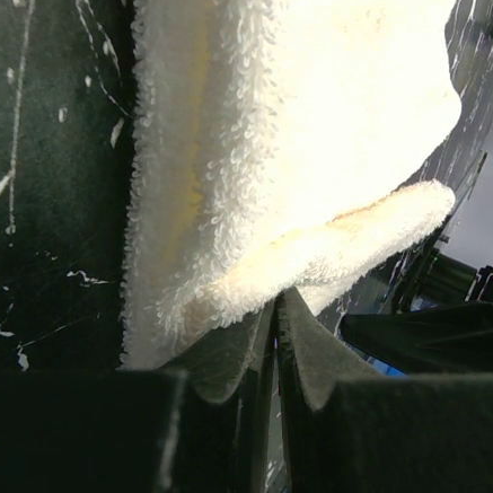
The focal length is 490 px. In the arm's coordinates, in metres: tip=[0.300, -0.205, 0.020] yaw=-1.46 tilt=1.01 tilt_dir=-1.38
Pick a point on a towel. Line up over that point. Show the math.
Towel: at (298, 98)
Spot straight below the gripper: (244, 274)
Offset right in the picture ≈ 0.007 m
Offset up in the picture ≈ 0.063 m
Picture right, in the arm's axes = (cos(yaw), sin(yaw)) = (cos(-1.46), sin(-1.46)) = (0.111, -0.994)
Picture up, in the arm's axes = (-sin(yaw), cos(yaw)) = (0.994, 0.111)
Move = offset right · picture right + offset up · picture up = 0.007 · (0.111, -0.994) + 0.063 · (0.994, 0.111) = (0.063, 0.000) m
Goal = tip + move = (0.300, -0.205) + (0.063, 0.000) = (0.363, -0.205) m
Distance to move = √(0.063² + 0.000²) = 0.063 m
Already lined up (within 0.02 m)? 0.063 ≥ 0.02, so no
